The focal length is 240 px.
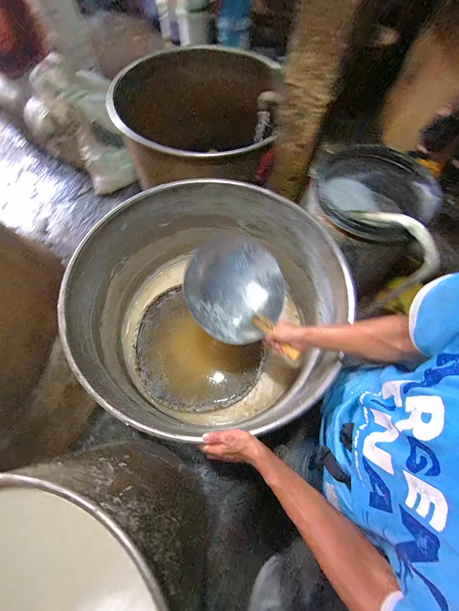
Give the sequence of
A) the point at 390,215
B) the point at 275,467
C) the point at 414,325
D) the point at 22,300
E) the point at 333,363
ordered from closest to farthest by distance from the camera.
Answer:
the point at 414,325 → the point at 275,467 → the point at 333,363 → the point at 390,215 → the point at 22,300

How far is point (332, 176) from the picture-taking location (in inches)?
42.27

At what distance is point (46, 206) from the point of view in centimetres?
177.3

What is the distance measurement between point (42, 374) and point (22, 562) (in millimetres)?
627

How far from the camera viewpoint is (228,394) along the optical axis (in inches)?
38.02

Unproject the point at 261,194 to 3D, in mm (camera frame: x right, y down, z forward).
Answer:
(106, -369, 810)

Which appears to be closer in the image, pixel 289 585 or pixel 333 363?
pixel 333 363

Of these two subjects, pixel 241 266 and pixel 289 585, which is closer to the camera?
pixel 241 266

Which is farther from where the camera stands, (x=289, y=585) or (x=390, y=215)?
(x=289, y=585)

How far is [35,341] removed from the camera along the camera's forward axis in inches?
43.04

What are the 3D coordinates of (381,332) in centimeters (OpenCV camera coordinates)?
(28.5, 5.1, 45.8)

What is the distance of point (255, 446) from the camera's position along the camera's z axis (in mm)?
473

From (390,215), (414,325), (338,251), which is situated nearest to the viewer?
(414,325)

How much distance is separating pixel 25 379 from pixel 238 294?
39.93 inches

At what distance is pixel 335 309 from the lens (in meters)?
0.76

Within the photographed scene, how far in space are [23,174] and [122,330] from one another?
1.74 metres

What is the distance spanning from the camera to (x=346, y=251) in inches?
34.61

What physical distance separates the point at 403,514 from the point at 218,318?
0.51 metres

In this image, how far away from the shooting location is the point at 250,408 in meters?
0.94

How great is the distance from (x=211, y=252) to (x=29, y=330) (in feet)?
3.09

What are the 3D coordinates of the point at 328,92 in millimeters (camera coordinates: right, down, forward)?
(280, -602, 691)

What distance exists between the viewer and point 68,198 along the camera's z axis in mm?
1773

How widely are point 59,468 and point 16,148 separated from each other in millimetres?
2362
